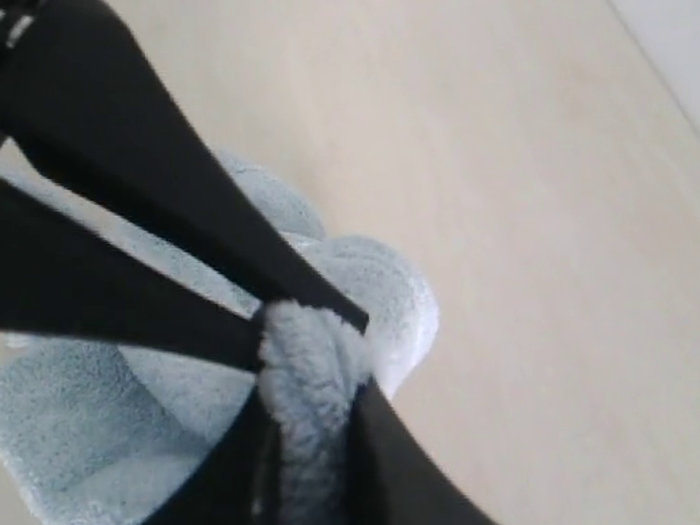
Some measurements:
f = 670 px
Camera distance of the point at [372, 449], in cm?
Looks like 9.1 cm.
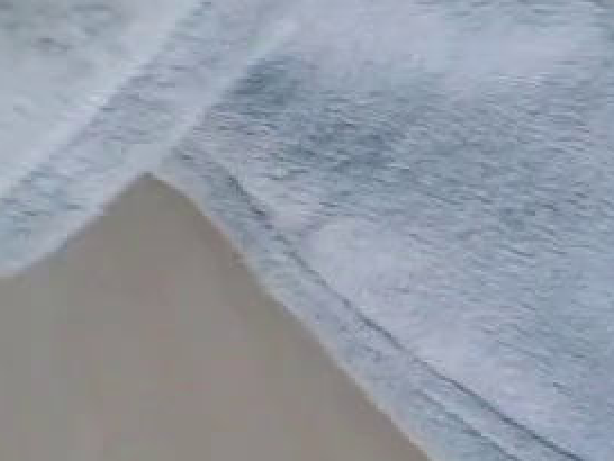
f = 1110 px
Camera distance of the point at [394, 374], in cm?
Looks like 27.9 cm.
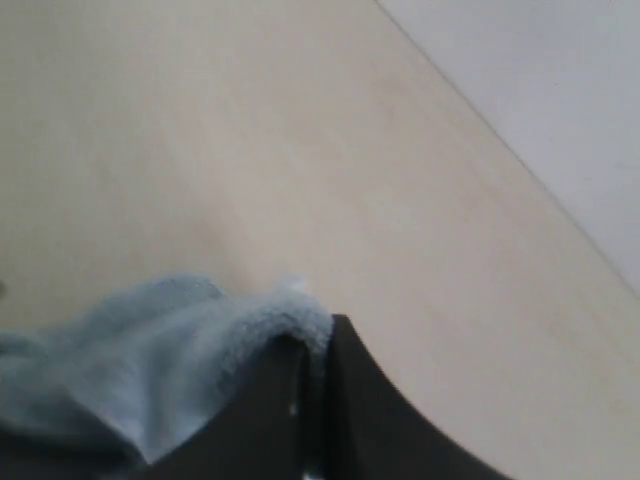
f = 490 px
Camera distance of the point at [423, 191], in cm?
Looks like 48.1 cm.
